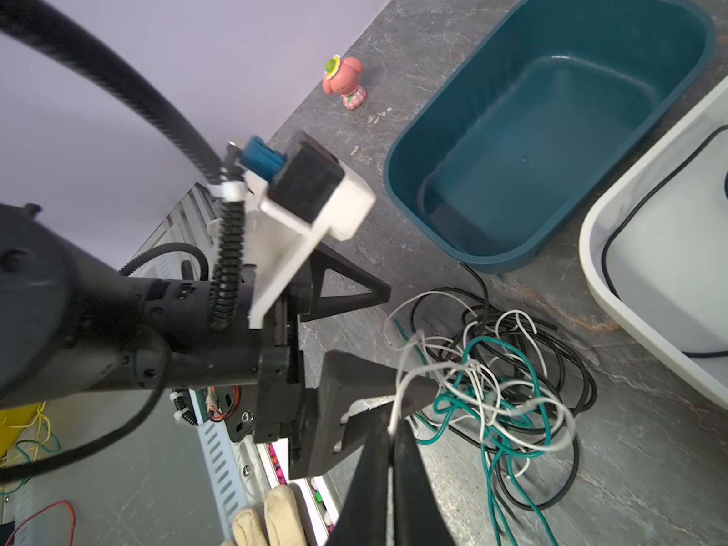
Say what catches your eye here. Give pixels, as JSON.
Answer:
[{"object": "single black cable", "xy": [655, 189]}]

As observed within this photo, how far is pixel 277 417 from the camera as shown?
16.7cm

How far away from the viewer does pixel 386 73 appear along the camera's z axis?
427 mm

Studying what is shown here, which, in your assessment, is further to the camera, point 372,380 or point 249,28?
point 249,28

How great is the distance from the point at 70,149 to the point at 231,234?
492 mm

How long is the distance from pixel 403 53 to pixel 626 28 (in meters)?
0.27

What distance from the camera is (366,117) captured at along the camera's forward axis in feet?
1.38

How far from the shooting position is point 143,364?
0.16 meters

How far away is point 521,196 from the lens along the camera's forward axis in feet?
0.92

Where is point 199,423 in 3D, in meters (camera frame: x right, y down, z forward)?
(-0.202, 0.175, 0.407)

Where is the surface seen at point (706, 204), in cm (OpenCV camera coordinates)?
(25.9, -4.8, 20.8)

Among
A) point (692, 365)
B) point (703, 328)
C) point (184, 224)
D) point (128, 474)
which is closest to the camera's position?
point (692, 365)

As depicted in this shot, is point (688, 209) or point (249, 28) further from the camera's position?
point (249, 28)

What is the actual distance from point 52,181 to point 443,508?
24.78 inches

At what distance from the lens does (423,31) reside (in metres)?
0.42

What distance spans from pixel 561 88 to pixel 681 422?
0.937 ft

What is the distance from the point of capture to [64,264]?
3.99 inches

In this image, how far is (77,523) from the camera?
1.497 feet
